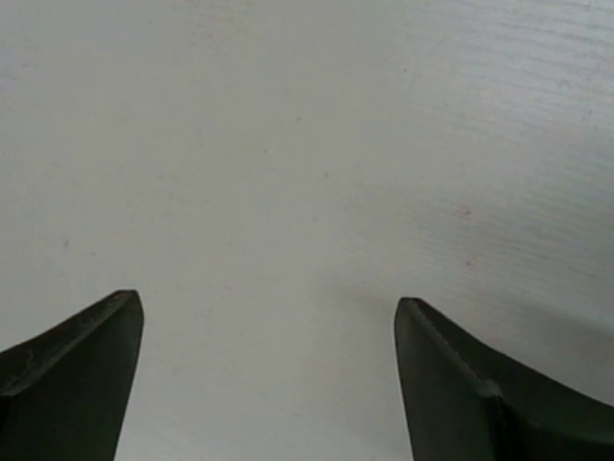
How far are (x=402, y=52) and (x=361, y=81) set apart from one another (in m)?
0.02

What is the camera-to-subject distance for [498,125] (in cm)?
23.1

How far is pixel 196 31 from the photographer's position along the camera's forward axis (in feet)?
0.99

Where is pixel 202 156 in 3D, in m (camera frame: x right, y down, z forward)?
(-0.055, -0.039, 0.314)

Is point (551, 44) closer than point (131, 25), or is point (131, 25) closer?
point (551, 44)

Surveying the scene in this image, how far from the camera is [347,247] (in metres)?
0.28

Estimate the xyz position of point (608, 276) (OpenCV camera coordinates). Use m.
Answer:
(0.111, 0.017, 0.219)

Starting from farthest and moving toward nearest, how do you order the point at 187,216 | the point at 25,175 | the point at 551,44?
the point at 25,175
the point at 187,216
the point at 551,44

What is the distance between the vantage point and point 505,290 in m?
0.24

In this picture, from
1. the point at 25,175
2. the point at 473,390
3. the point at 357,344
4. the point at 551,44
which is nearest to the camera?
the point at 473,390

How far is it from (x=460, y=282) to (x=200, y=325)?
155 mm

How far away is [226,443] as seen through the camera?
343 mm

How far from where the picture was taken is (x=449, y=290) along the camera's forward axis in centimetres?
25.3

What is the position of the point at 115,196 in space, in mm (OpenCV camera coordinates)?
(-116, -21, 357)

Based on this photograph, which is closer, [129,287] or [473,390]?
[473,390]

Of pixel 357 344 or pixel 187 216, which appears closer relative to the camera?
pixel 357 344

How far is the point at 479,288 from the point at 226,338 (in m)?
0.15

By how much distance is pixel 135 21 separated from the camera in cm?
32.3

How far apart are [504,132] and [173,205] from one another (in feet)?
0.60

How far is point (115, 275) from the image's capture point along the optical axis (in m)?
0.37

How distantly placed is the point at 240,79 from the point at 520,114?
0.14 meters

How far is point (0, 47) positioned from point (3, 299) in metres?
0.19

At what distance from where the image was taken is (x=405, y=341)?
0.447ft
